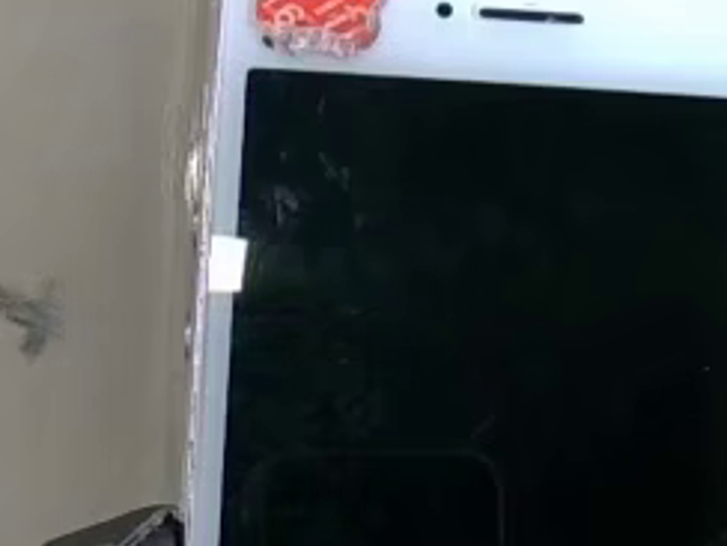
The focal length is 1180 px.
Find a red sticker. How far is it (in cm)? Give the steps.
Pixel: (317, 4)
Opposite edges: (257, 2), (379, 2)
Span in the image = 379 - 257 = 122 px
Real span ~ 1.1 cm
Depth = focal length * real span / span in the image = 1180 * 1.1 / 122 = 10.6 cm
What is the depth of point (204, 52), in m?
0.12
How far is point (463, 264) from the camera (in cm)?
10.2
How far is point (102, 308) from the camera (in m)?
0.11
